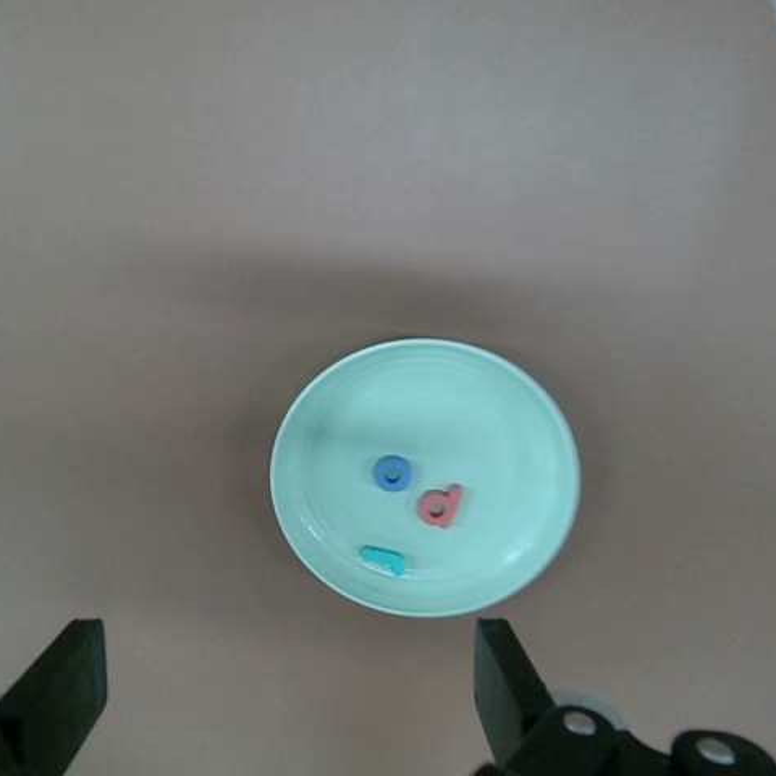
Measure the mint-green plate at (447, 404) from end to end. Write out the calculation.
True size ≈ 19.9 cm
Edge pixels: (270, 478), (579, 478)
Size in pixels = 579 − 270 = 309 px
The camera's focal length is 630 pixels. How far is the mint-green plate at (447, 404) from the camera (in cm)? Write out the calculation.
Distance = focal length × true size / size in pixels = 630 × 19.9 / 309 = 40.6 cm
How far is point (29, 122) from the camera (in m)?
0.386
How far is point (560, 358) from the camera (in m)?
0.398
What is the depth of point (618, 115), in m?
0.351
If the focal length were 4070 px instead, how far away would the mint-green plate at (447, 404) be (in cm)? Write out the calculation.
Distance = focal length × true size / size in pixels = 4070 × 19.9 / 309 = 262.1 cm
